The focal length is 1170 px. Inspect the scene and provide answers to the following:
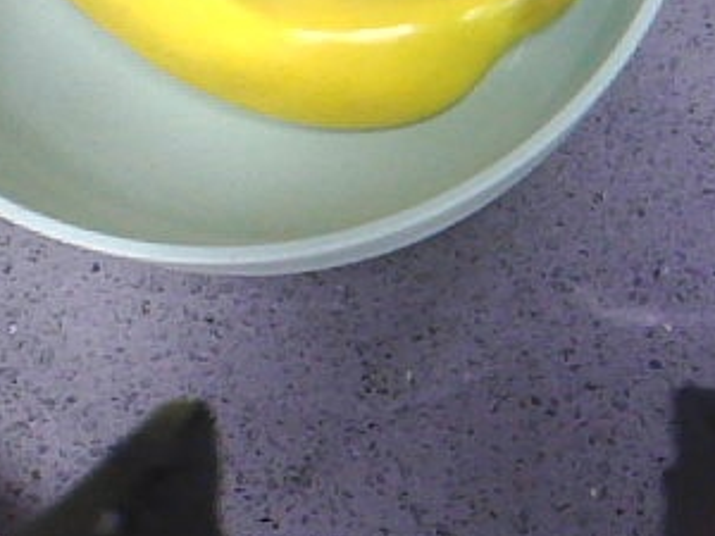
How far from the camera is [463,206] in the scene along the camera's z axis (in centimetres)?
22.6

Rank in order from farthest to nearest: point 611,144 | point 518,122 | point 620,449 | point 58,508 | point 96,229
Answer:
1. point 611,144
2. point 620,449
3. point 518,122
4. point 96,229
5. point 58,508

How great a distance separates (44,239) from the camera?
0.33 m

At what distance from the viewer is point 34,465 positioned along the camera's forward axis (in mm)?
314

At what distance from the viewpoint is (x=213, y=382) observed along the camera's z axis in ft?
1.03

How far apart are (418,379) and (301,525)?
0.153 feet

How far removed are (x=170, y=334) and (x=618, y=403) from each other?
0.12 metres

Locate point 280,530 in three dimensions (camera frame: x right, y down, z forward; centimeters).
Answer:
(-1.9, 6.6, 30.3)

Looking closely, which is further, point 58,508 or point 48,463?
point 48,463

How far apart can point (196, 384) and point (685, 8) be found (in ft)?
0.57

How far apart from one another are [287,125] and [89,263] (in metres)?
0.07

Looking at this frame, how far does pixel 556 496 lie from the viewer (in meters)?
0.30

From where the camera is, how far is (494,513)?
0.30 m

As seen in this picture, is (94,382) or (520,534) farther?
(94,382)

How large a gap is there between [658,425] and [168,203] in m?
0.14

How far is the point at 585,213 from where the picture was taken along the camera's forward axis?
316 millimetres

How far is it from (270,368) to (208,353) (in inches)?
0.67

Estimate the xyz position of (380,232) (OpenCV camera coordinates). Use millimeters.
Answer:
(4, -7, 218)

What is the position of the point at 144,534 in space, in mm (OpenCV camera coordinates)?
(-16, 20, 90)

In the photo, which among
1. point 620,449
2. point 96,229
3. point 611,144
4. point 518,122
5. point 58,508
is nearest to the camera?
point 58,508

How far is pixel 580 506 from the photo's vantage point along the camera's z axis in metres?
0.30

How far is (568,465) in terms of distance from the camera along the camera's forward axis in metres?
0.30

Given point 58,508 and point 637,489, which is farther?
point 637,489
